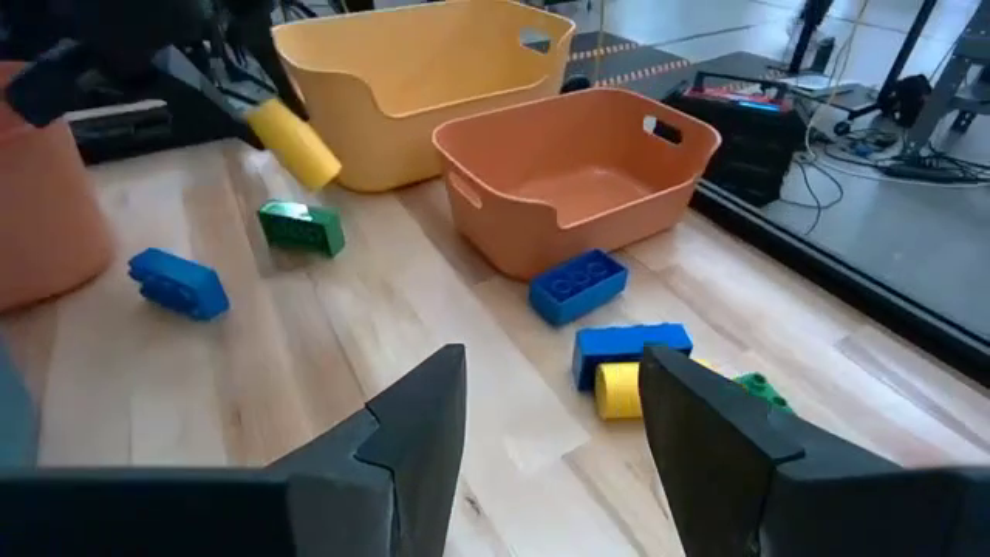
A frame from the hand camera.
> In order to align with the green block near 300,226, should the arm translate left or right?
That's left.
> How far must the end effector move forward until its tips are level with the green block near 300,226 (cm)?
Looks like 28.2 cm.
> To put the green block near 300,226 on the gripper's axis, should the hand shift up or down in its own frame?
You'd move down.
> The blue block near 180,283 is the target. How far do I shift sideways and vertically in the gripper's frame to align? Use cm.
It's 22.1 cm left and 6.0 cm down.
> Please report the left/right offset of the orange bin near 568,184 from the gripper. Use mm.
53 mm right or so.
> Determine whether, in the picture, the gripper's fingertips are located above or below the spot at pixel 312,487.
In the picture, the gripper's fingertips are above the spot at pixel 312,487.
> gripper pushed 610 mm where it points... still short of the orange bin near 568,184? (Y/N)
N
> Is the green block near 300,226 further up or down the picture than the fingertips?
The green block near 300,226 is further up in the picture.
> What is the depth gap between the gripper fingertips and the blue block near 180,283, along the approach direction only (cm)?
Around 20.7 cm to go.
